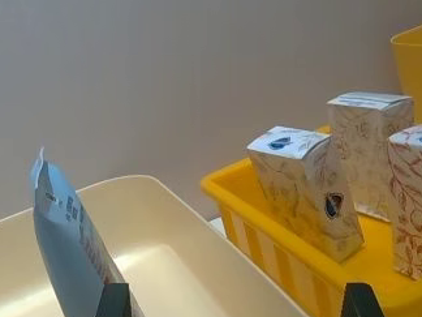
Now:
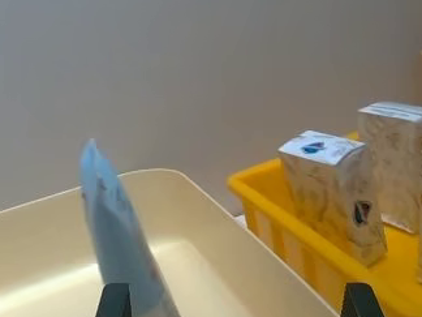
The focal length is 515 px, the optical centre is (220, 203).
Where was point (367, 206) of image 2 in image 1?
[339, 198]
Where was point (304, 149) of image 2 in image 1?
[271, 145]
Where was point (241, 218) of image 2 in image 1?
[217, 221]
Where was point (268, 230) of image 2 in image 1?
[243, 230]
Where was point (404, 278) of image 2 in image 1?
[382, 268]
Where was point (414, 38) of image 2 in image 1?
[383, 27]
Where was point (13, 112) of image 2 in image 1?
out of view
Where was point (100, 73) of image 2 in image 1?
[66, 85]
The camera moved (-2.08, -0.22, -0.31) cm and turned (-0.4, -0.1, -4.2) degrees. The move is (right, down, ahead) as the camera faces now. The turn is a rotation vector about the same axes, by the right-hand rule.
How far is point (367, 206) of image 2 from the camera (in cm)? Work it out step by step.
Match in image 1: (339, 198)
Lens distortion: small
Without the rotation = (339, 198) rotated by (0.4, 0.1, 4.2) degrees = (340, 203)
Shift in x = 340 − 367 = -27 px
Pixels from centre = 340 − 220 = 120 px
Depth = (focal length × move right − pixels from centre × move ahead) / shift = (515 × (-2.08) − 120 × (-0.31)) / (-27) = (-1071.2 − (-37.2)) / (-27) = -1034 / (-27) = 38.3 cm
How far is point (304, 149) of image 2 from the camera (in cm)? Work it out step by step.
Match in image 1: (271, 145)
Lens distortion: small
Without the rotation = (271, 145) rotated by (0.4, 0.1, 4.2) degrees = (276, 145)
Shift in x = 276 − 304 = -28 px
Pixels from centre = 276 − 220 = 56 px
Depth = (focal length × move right − pixels from centre × move ahead) / shift = (515 × (-2.08) − 56 × (-0.31)) / (-28) = (-1071.2 − (-17.36)) / (-28) = -1053.84 / (-28) = 37.6 cm
